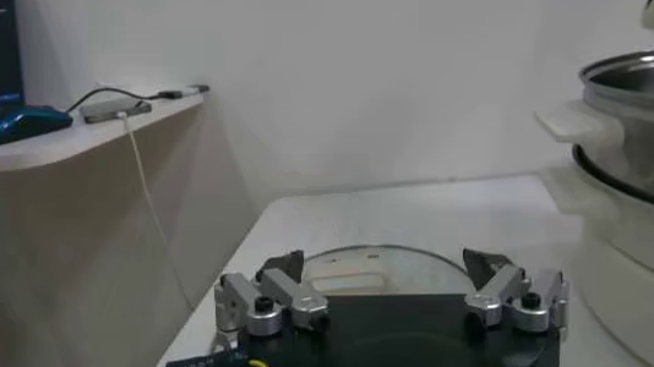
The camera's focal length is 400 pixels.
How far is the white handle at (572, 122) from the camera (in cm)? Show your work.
Physical size ≈ 5.9 cm
Edges: (539, 122), (620, 122)
Size in the image = 620 − 539 = 81 px
Depth = focal length × physical size ÷ size in the image = 400 × 5.9 ÷ 81 = 29.1 cm
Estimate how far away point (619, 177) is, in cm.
29.8
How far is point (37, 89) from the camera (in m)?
0.753
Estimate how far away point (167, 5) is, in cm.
67.8
